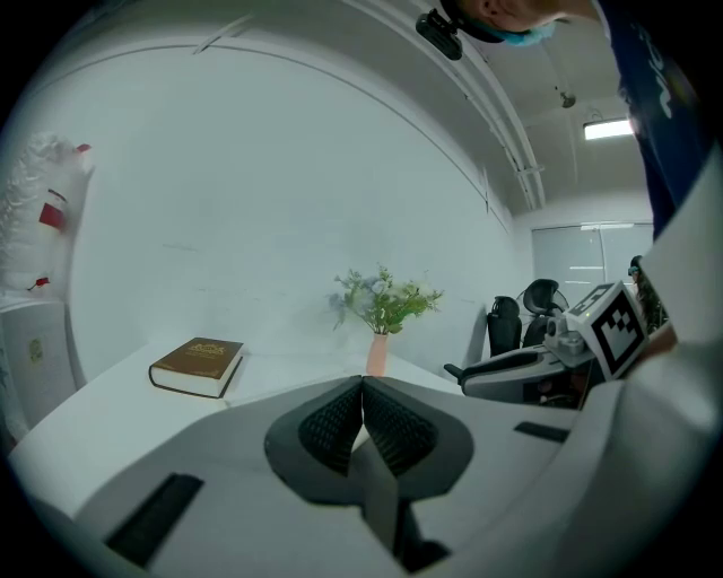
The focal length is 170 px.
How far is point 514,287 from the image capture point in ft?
6.99

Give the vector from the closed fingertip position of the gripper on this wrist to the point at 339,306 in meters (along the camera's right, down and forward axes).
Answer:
(-0.067, -0.008, 0.337)

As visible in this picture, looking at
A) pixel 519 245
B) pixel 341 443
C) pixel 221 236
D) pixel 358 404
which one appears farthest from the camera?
pixel 519 245

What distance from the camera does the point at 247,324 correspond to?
18.62 inches

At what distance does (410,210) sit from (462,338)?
3.286 feet

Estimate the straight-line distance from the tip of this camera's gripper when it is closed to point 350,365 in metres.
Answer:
0.49

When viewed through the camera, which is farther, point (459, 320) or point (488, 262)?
point (488, 262)

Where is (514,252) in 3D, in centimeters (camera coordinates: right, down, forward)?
(243.1, -59.5, 214.8)

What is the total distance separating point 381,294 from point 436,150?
1.32m

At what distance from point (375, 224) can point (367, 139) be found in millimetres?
470

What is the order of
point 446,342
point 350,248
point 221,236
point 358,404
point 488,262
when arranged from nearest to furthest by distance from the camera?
1. point 358,404
2. point 221,236
3. point 350,248
4. point 446,342
5. point 488,262

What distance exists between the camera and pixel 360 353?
0.68m

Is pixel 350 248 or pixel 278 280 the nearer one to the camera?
pixel 278 280

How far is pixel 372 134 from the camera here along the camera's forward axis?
708 mm

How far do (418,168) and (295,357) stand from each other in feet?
3.88

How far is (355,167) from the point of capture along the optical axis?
2.169 feet

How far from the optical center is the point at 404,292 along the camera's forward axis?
45.9 cm

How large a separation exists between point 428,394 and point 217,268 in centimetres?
59.6

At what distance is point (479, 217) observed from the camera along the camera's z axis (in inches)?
53.61

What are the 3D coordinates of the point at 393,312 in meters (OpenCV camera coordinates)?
(0.090, 0.064, 0.473)

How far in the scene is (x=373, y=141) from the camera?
0.71 meters

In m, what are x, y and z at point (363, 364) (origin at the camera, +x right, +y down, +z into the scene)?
(0.005, 0.267, 0.579)

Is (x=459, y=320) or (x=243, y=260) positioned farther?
(x=459, y=320)

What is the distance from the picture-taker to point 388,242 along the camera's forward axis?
76.0cm

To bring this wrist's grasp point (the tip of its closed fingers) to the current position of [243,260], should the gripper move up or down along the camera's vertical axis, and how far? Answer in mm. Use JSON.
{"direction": "up", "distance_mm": 145}

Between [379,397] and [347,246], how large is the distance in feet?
2.02

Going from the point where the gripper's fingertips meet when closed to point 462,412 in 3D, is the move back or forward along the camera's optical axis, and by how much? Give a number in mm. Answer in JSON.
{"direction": "back", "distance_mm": 56}
